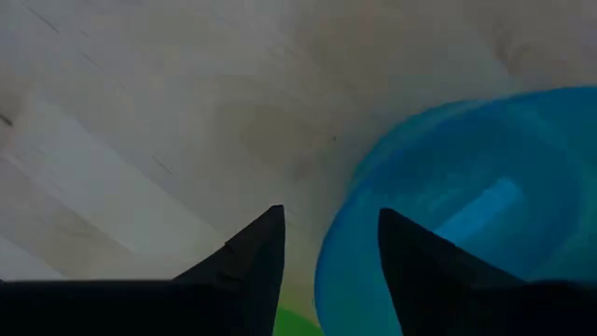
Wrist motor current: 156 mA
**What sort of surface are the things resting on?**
A pale, wood-like surface

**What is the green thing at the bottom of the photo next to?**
It is next to the blue bowl-like object.

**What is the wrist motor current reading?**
The wrist motor current is 156 mA.

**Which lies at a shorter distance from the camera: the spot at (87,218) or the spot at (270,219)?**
the spot at (270,219)

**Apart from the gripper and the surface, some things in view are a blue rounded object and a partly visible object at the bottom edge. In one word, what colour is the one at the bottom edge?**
Green

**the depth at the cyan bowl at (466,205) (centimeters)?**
12.7 cm

